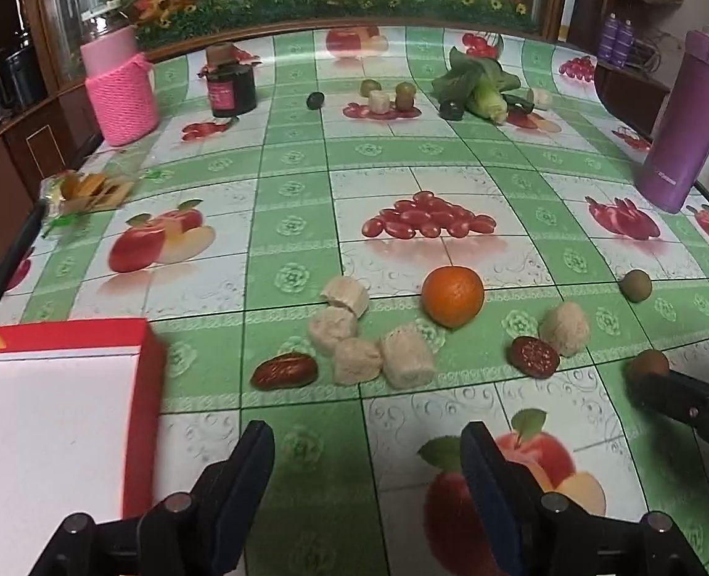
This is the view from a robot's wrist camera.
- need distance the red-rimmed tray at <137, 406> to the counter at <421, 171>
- 10.5 in.
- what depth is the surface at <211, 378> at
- 7.1 in.
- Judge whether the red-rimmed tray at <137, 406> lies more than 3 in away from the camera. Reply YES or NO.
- YES.
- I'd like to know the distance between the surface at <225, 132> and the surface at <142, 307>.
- 9.5 in.
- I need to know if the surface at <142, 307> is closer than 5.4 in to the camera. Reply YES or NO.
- NO.
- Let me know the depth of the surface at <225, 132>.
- 14.6 in.
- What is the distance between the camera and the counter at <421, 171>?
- 12.0 in.
